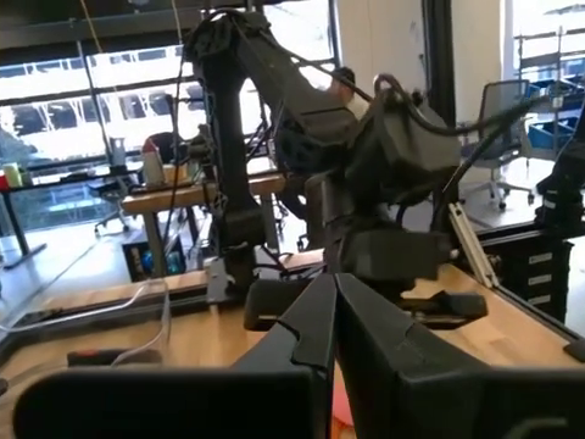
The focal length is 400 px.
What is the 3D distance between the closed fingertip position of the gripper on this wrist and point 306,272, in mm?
589

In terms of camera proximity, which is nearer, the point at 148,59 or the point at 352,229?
the point at 352,229

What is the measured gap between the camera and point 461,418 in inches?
1.59

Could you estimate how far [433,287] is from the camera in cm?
61.3

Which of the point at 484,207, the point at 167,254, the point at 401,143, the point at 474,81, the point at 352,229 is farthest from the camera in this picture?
the point at 474,81

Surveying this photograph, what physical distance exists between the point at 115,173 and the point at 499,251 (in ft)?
12.21

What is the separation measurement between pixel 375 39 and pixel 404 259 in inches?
164.37

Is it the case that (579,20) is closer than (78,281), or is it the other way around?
(78,281)

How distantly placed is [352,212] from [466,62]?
424.0 cm

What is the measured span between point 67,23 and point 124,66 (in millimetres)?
582

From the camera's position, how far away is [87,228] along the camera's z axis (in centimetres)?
406.9

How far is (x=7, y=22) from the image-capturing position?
3.56 meters

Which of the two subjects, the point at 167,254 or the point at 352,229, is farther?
the point at 167,254

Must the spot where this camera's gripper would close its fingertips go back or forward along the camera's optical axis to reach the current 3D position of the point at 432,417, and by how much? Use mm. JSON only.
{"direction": "back", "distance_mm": 62}

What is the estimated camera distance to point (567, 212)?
0.71 m

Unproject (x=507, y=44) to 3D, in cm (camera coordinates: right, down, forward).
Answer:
(212.4, -172.4, 384.3)

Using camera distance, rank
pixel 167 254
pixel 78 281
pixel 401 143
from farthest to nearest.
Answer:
pixel 78 281
pixel 167 254
pixel 401 143

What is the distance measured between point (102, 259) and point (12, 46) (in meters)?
2.15

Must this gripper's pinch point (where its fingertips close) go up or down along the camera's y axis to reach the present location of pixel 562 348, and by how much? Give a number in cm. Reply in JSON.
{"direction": "down", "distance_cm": 12.5}

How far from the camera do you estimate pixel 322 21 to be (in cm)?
379.4

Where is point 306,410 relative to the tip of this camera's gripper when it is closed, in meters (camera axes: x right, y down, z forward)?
(-0.011, -0.003, -0.074)

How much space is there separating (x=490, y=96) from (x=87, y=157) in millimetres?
3941

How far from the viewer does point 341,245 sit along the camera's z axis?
303 millimetres

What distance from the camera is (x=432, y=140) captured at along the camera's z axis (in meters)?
0.28

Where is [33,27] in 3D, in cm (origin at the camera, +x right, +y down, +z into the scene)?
(-234.7, -174.1, 360.0)

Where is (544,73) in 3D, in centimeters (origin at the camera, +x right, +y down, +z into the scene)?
(252.5, -146.0, 389.5)

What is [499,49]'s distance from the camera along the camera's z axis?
12.687 feet
